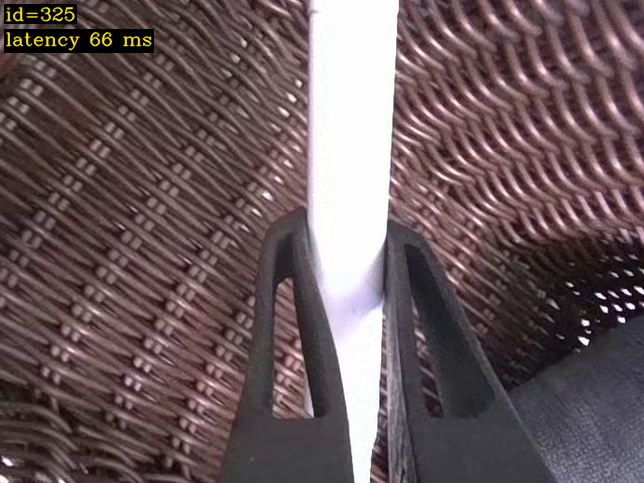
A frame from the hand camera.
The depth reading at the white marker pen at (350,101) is 12 cm.
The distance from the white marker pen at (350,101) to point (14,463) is 11 cm.
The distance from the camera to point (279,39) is 19 cm.
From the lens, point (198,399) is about 18 cm away.
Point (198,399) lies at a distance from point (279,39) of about 11 cm.
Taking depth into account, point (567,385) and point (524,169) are 7 cm apart.
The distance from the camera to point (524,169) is 20 cm.
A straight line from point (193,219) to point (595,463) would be 14 cm long.
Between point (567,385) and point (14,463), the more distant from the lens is point (567,385).
